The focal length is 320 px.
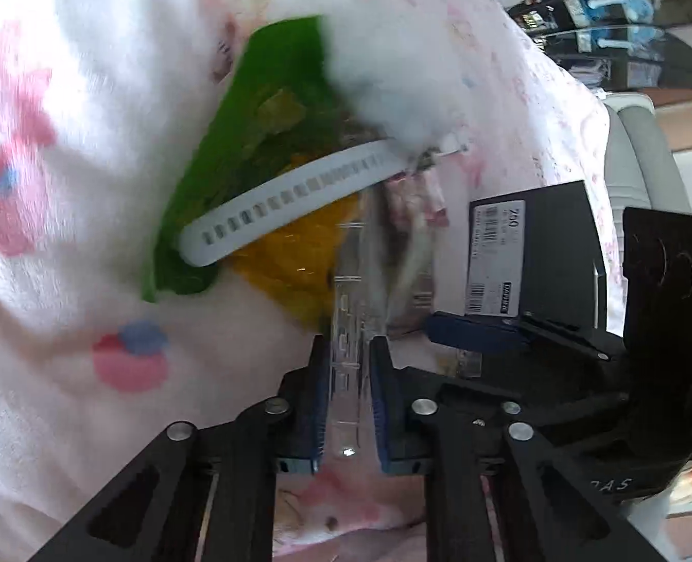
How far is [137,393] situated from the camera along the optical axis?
0.080m

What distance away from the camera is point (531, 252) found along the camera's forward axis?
194mm

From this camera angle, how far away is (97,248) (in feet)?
0.240

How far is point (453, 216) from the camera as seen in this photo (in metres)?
0.212

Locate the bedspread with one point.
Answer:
(65,290)

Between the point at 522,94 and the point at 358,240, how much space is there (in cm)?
65.0

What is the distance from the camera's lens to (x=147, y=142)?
8.2 cm

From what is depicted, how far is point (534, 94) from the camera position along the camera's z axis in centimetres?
60.5

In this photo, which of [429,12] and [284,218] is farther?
[429,12]

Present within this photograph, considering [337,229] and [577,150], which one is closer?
[337,229]

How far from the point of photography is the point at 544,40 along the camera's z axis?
1.323 m

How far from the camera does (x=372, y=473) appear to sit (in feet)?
0.424

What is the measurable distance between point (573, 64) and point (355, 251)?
2.410 metres

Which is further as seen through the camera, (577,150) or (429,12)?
(577,150)

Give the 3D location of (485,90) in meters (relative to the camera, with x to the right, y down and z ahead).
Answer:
(0.173, -0.233, 0.312)

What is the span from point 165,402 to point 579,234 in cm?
24.5

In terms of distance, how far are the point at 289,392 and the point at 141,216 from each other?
0.236ft

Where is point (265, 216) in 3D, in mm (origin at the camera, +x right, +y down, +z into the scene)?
(-25, -20, 94)
